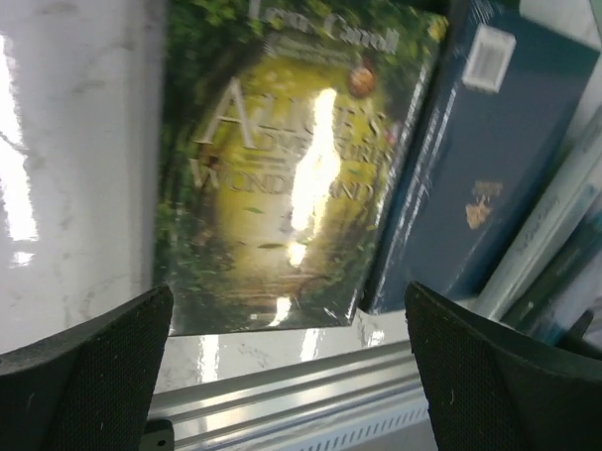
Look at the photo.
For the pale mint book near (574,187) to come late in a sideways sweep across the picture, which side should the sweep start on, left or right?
left
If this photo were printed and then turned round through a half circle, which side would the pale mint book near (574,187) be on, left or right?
left
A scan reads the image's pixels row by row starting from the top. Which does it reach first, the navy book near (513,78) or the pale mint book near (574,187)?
the navy book
